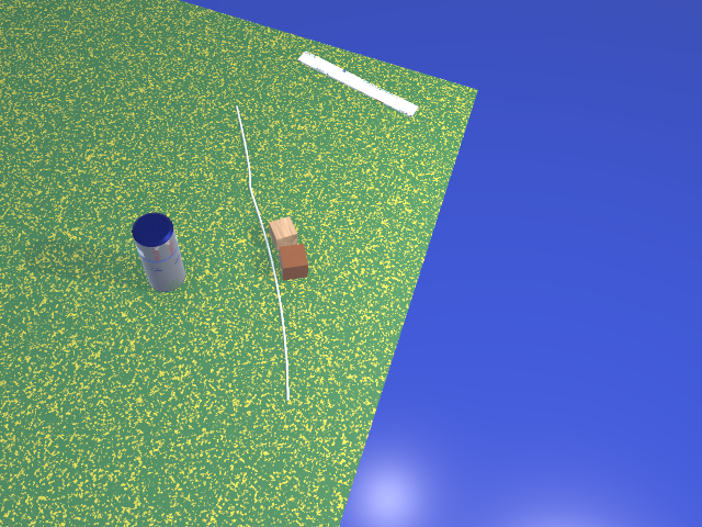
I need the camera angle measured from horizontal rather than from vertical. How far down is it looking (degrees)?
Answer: 60°.
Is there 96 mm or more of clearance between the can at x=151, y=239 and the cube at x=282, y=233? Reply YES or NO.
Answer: YES.
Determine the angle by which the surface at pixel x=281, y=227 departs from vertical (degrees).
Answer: 90°.
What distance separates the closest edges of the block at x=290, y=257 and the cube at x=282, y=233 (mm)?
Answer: 15 mm.
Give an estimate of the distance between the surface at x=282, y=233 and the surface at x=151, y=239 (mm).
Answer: 209 mm.
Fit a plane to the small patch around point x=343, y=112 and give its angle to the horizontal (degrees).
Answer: 0°.
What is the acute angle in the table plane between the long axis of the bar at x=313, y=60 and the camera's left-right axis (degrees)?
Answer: 31°.
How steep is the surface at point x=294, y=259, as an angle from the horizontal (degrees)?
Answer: 0°.
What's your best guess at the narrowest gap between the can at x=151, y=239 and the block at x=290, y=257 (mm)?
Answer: 139 mm.
